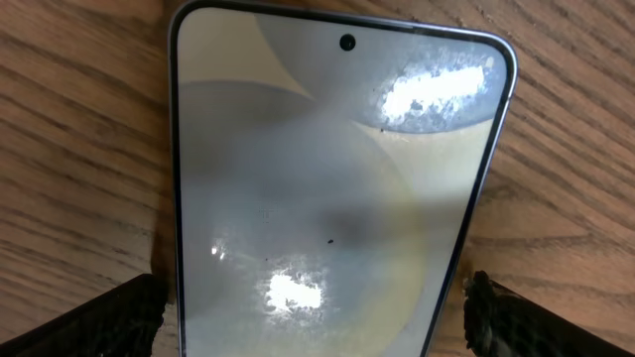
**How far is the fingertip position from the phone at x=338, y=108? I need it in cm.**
Around 5.5 centimeters, I'd say.

